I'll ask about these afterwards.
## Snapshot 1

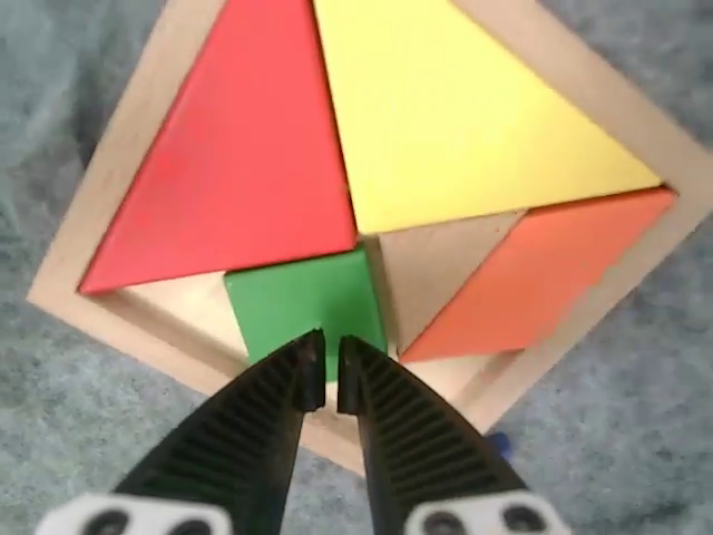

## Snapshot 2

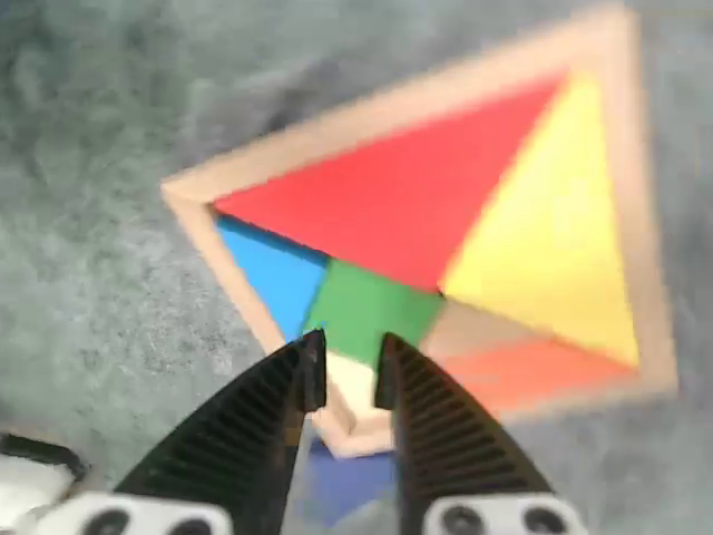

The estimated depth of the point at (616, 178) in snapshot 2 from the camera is 13.4 cm.
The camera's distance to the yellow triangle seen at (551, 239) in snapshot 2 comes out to 14.3 cm.
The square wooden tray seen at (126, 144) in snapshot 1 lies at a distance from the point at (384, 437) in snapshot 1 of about 8.3 cm.
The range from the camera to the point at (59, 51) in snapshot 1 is 11.2 cm.
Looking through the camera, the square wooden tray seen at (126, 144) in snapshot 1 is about 11.3 cm away.
